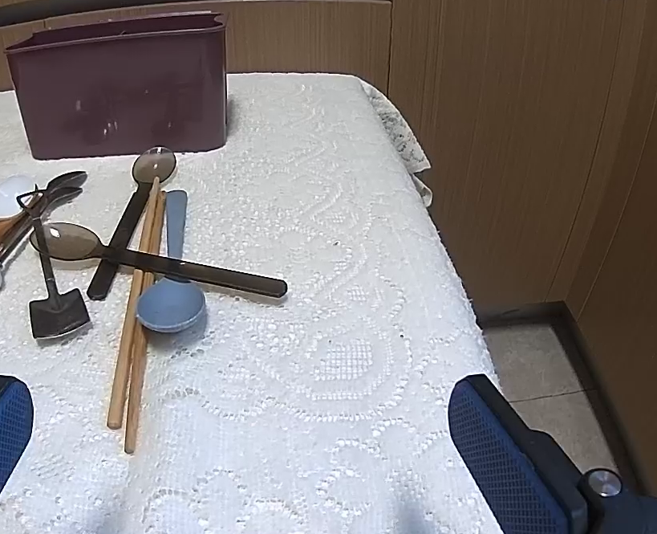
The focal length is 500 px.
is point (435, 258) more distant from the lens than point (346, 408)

yes

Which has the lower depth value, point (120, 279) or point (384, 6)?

point (120, 279)

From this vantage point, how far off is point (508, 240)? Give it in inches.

31

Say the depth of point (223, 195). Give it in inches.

13

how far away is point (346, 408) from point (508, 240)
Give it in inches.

26

